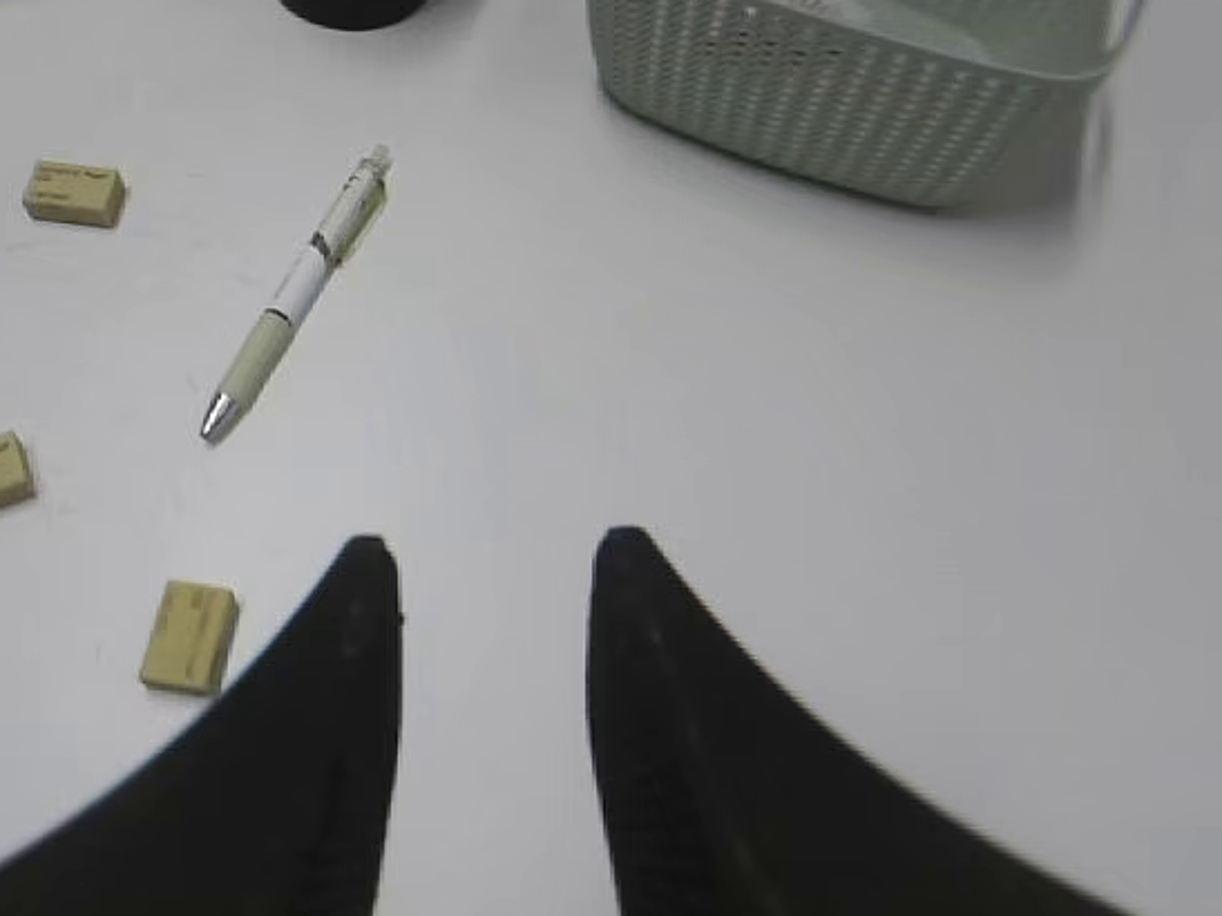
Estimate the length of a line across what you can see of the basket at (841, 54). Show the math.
Real span ≈ 18.6 cm
Opposite edges: (595, 56), (1122, 56)
Span in the image = 1122 - 595 = 527 px
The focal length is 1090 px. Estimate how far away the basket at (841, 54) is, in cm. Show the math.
Depth = focal length × real span / span in the image = 1090 × 18.6 / 527 = 38.5 cm
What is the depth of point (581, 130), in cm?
45.3
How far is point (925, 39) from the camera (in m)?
0.497
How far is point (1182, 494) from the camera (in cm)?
38.7
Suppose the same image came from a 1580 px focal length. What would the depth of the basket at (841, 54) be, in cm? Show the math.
Depth = focal length × real span / span in the image = 1580 × 18.6 / 527 = 55.8 cm
